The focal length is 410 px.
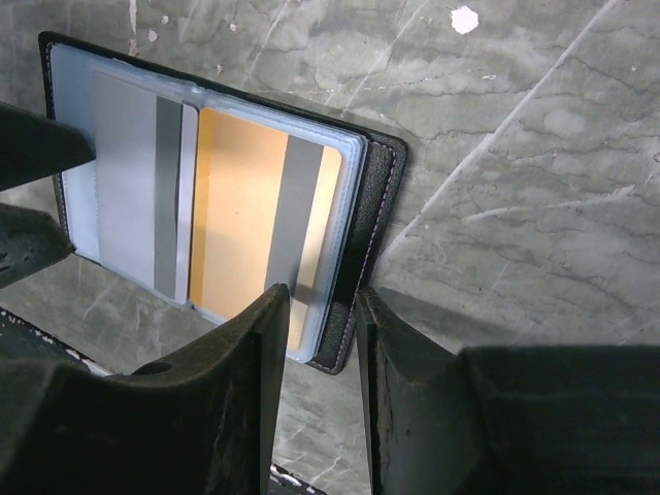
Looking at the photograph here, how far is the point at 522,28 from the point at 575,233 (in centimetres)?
6.1

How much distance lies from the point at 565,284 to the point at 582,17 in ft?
0.25

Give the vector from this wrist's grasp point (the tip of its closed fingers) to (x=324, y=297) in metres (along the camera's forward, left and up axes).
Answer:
(0.003, 0.002, -0.003)

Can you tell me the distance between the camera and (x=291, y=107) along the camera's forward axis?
139mm

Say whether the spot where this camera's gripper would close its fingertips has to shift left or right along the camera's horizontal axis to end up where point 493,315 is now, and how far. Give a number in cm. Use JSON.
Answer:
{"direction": "right", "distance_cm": 5.7}

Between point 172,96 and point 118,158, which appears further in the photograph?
point 118,158

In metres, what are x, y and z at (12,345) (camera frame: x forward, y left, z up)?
(0.282, 0.228, -0.071)

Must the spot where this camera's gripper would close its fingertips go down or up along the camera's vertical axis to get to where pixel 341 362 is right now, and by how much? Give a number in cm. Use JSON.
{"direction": "down", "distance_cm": 3.3}

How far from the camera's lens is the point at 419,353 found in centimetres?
8.2

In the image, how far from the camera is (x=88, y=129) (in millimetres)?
166

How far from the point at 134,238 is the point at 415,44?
0.459 feet

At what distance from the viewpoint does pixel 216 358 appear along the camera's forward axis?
82 mm

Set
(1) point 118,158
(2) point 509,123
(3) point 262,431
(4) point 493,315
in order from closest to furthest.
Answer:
(3) point 262,431, (2) point 509,123, (4) point 493,315, (1) point 118,158

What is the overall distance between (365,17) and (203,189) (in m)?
0.08

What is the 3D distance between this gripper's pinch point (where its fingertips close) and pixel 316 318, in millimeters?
15

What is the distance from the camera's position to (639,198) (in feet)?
0.37

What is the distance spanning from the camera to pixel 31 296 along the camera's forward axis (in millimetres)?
250

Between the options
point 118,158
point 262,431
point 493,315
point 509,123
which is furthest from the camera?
point 118,158

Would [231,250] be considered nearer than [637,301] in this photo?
No

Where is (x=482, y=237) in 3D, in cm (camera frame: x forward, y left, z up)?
(13.2, -4.7, 0.2)

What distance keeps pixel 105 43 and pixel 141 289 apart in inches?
4.46

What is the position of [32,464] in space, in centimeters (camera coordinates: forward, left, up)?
(2.9, 2.2, -1.6)

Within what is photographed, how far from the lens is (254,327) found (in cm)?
10.2

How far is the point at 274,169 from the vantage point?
139mm

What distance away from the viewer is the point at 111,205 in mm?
177

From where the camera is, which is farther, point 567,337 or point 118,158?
point 118,158

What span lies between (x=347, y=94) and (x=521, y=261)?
0.08 meters
